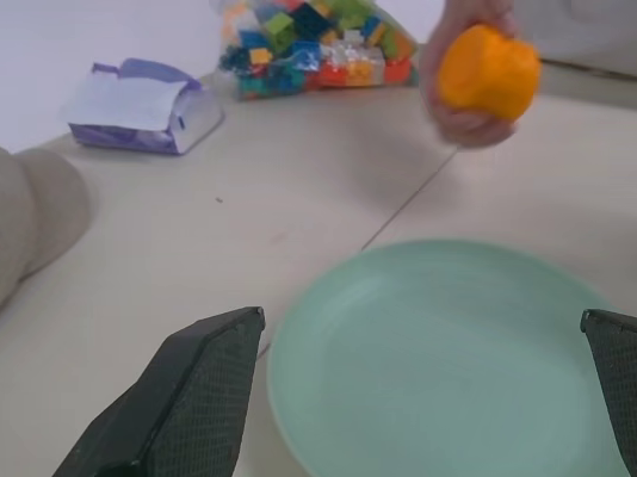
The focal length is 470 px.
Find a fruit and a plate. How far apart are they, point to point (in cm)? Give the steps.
Fruit: at (488, 70), depth ≈ 32.1 cm
Plate: at (446, 386), depth ≈ 25.6 cm
Difference across the image ≈ 20.7 cm
Depth difference = 32.1 - 25.6 = 6.5 cm
Distance = √(difference across the image² + depth difference²) = √(20.7² + 6.5²) = 21.7 cm
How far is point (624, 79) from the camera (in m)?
0.634
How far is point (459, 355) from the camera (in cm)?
27.2
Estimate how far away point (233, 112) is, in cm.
58.0
